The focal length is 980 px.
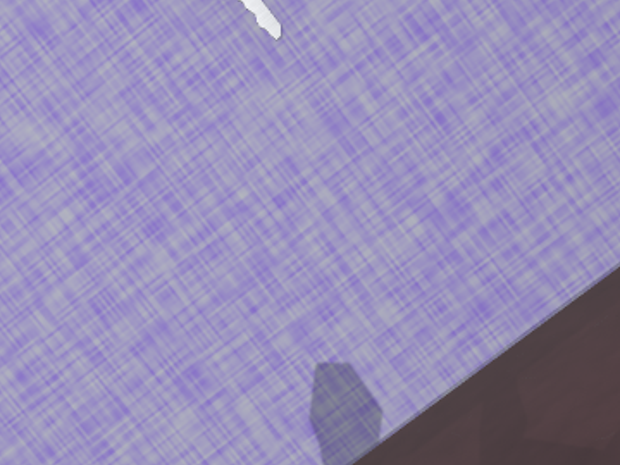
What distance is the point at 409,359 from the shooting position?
1.203 ft

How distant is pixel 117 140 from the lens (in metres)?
0.359

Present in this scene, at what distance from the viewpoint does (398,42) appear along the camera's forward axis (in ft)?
1.185

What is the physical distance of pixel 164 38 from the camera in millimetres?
358

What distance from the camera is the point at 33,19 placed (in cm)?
35.6

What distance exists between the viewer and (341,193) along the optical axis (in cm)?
36.3
